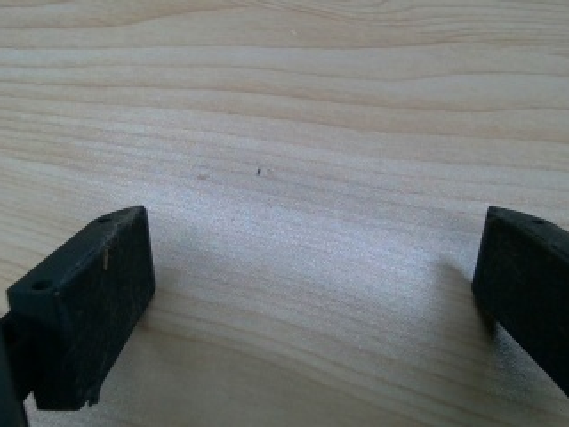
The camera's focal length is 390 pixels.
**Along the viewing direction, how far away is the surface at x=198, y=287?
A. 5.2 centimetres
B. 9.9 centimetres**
B. 9.9 centimetres

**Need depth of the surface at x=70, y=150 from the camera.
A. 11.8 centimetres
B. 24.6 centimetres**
A. 11.8 centimetres

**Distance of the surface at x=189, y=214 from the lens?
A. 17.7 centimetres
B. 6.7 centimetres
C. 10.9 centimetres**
C. 10.9 centimetres

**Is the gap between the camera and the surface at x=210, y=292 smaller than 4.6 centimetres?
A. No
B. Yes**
A. No

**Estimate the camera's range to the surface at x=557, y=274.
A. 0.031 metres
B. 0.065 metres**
B. 0.065 metres

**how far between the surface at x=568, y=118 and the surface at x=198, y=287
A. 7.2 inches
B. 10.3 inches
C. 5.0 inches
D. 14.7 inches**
C. 5.0 inches

